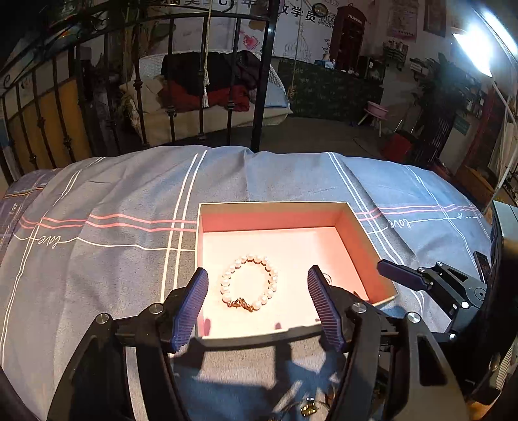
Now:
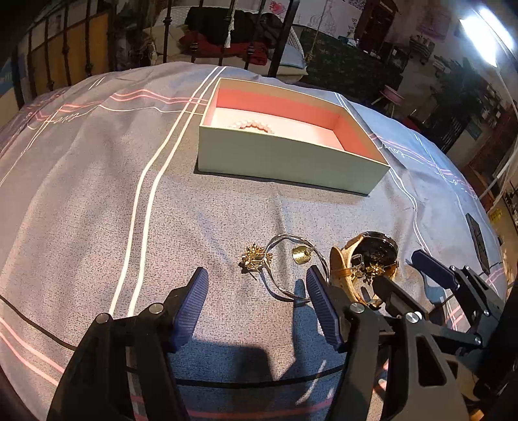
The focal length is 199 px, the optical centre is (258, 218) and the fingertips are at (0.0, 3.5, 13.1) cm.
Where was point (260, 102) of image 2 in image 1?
[252, 220]
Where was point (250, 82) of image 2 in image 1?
[236, 203]
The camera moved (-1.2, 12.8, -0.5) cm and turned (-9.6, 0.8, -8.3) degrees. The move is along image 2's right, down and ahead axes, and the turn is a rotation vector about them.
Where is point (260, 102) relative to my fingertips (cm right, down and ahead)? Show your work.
Same point in image 1: (252, 220)
Lens distortion: too large to triangulate
Estimated depth ≈ 25.4 cm
Right of the camera ≈ 0.3 cm
Down from the camera ≈ -16.8 cm
From the fingertips = (right, down, depth) − fingertips = (0.3, -16.8, 25.4) − (0.0, 3.5, 13.1) = (0.3, -20.3, 12.3) cm
Between the fingers? no
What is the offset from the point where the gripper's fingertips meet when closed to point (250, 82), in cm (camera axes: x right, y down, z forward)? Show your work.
Same point in image 1: (236, 203)
Lens distortion: too large to triangulate
Estimated depth ≈ 22.8 cm
Right of the camera ≈ -1.1 cm
Down from the camera ≈ -18.6 cm
From the fingertips = (right, down, depth) − fingertips = (-1.1, -18.6, 22.8) − (0.0, 3.5, 13.1) = (-1.1, -22.1, 9.7) cm
Between the fingers? no
